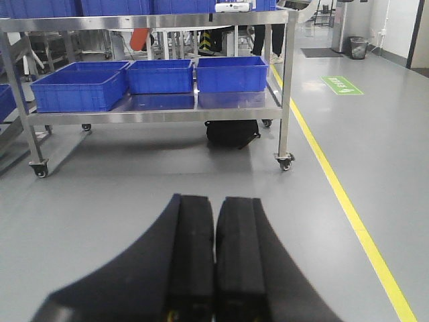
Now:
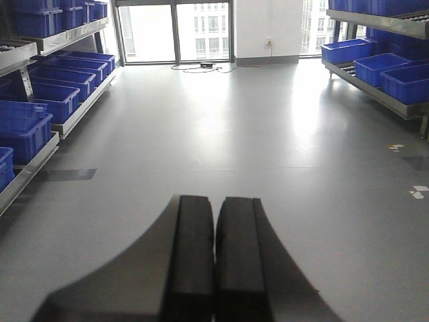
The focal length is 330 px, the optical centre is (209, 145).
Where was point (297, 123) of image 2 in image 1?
hidden
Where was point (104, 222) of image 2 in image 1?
[63, 205]
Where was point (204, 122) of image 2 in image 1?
hidden
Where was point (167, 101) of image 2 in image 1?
hidden
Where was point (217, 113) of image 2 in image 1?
hidden
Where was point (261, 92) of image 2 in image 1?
hidden
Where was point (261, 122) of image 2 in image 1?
hidden
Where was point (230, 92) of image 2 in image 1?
hidden
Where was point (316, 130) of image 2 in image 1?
hidden
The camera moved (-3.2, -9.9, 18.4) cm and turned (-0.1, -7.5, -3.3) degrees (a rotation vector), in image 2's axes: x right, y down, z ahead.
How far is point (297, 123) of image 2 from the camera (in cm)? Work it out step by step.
In image 1: hidden, so can't triangulate
Depth ≈ 258.1 cm
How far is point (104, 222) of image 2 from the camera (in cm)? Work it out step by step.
In image 1: (63, 205)
Lens distortion: small
With the camera's turn undone = (63, 205) rotated by (0.1, 7.5, 3.3) degrees = (109, 195)
Parallax in y = 195 - 222 = -27 px
Pixels from centre = 195 - 145 = 50 px
Depth = (focal length × move down - pixels from centre × move ahead) / parallax = (330 × (-9.9) - 50 × 18.4) / (-27) = (-3267 - 920) / (-27) = -4187 / (-27) = 155.1 cm
